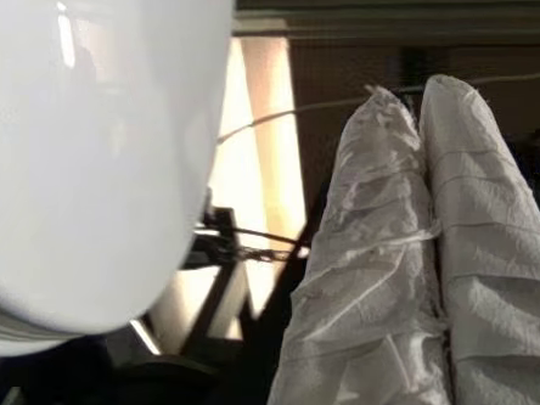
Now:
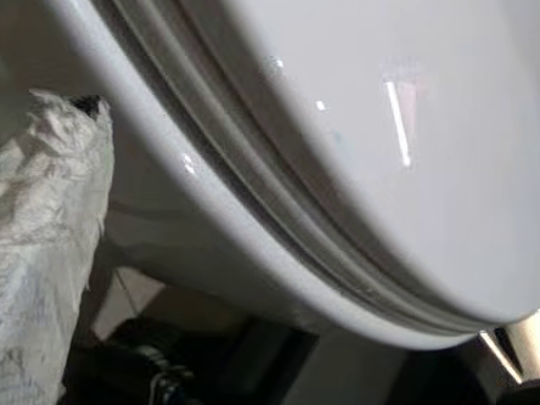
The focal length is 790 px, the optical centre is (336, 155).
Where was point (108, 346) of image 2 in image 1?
out of view
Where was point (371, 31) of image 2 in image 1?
out of view
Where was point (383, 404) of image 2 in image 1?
out of view
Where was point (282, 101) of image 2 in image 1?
out of view
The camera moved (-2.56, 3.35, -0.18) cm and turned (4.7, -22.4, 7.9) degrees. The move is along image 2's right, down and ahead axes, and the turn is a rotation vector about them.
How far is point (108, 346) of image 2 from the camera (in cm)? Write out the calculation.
In image 1: out of view, so can't triangulate
Depth ≈ 58.0 cm
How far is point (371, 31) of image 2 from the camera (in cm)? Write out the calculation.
In image 1: out of view, so can't triangulate
Depth ≈ 25.9 cm
